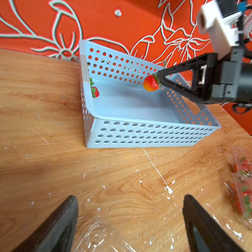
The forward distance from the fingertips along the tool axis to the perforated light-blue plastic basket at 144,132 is fifteen centimetres.
